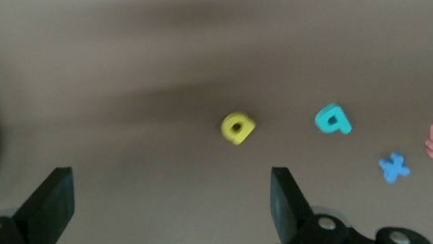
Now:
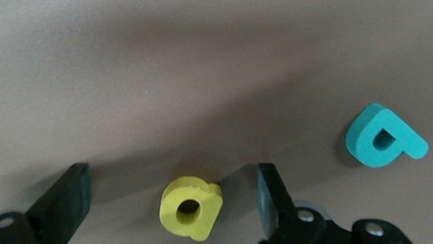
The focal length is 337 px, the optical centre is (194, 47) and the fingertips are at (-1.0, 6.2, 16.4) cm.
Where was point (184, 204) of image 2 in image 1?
[235, 125]
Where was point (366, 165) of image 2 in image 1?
[321, 131]
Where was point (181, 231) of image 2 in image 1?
[229, 137]
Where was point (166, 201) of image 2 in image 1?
[227, 122]
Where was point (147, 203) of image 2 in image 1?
[216, 120]
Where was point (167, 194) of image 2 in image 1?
[229, 117]
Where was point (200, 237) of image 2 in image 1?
[237, 142]
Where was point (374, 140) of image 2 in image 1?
[328, 119]
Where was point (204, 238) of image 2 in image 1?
[239, 143]
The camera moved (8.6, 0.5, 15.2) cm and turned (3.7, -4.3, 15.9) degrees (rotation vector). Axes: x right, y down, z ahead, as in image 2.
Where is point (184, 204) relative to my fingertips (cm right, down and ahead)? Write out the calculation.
Match in image 1: (235, 125)
Lens distortion: small
Without the rotation = (235, 125) rotated by (-3.7, 4.3, -15.9) degrees = (285, 131)
Parallax in x = 285 − 184 = 101 px
Pixels from centre = 285 − 194 = 91 px
Depth = (focal length × move right − pixels from centre × move ahead) / parallax = (337 × 8.6 − 91 × 15.2) / 101 = (2898.2 − 1383.2) / 101 = 1515 / 101 = 15.0 cm
Right of the camera = (x − centre x) × depth / focal length = (184 − 194) × 15.0 / 337 = -0.4 cm
Down from the camera = (y − centre y) × depth / focal length = (204 − 47) × 15.0 / 337 = 7.0 cm
Offset = (right, down, depth) − fingertips = (-0.4, 7.0, 15.0) − (-1.0, 6.2, 16.4) = (0.6, 0.8, -1.4) cm
Between the fingers? yes
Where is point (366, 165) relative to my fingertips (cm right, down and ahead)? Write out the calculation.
Match in image 1: (321, 131)
Lens distortion: small
Without the rotation = (321, 131) rotated by (-3.7, 4.3, -15.9) degrees = (375, 114)
Parallax in y = 114 − 165 = -51 px
Pixels from centre = 114 − 47 = 67 px
Depth = (focal length × move down − pixels from centre × move ahead) / parallax = (337 × 0.5 − 67 × 15.2) / (-51) = (168.5 − 1018.4) / (-51) = -849.9 / (-51) = 16.7 cm
Right of the camera ≈ 8.7 cm
Down from the camera ≈ 5.9 cm
Offset = (right, down, depth) − fingertips = (8.7, 5.9, 16.7) − (-1.0, 6.2, 16.4) = (9.7, -0.3, 0.3) cm
Between the fingers? no
